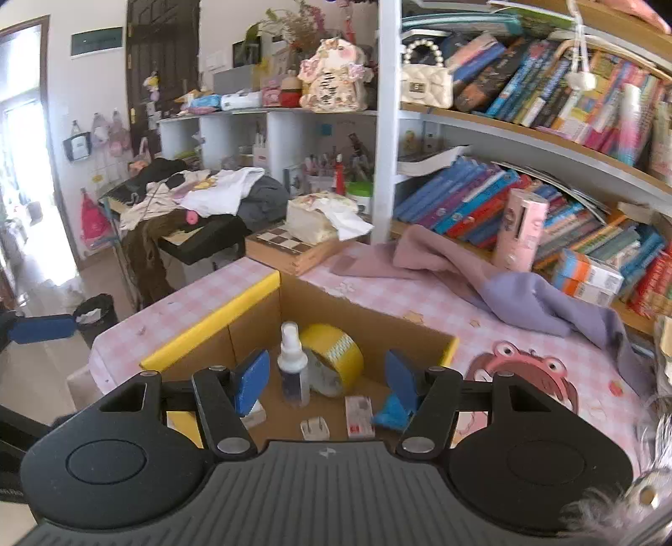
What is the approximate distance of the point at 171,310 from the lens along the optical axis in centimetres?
51.2

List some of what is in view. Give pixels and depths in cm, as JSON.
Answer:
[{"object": "waste bin", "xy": [94, 316], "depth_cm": 114.1}, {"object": "white plug", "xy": [314, 427], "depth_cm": 30.3}, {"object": "yellow-edged cardboard box", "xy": [210, 319], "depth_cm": 31.8}, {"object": "small spray bottle", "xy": [292, 365], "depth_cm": 31.9}, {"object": "small white-and-red box", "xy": [358, 416], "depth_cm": 33.0}]

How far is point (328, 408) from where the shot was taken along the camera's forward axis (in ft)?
1.167

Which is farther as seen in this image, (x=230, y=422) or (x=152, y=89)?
(x=152, y=89)

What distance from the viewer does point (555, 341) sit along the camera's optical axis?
0.440 m

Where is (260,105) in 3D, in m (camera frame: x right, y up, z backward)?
(-0.215, 0.575, -0.901)

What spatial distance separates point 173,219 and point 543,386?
2.988ft

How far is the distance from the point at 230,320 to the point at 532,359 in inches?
17.84

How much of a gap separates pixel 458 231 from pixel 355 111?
0.354 metres

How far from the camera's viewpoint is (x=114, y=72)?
162.1 cm

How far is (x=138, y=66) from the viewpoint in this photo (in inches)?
62.33

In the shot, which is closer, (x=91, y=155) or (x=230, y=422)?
(x=230, y=422)

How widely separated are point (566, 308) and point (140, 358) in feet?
2.361

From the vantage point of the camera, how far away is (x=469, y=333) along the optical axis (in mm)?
472

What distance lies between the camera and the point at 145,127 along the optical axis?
5.970 feet

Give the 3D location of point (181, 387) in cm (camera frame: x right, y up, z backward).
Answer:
(-4.4, -3.3, -8.5)

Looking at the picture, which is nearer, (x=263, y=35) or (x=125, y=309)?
(x=263, y=35)

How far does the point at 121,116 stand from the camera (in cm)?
184.6
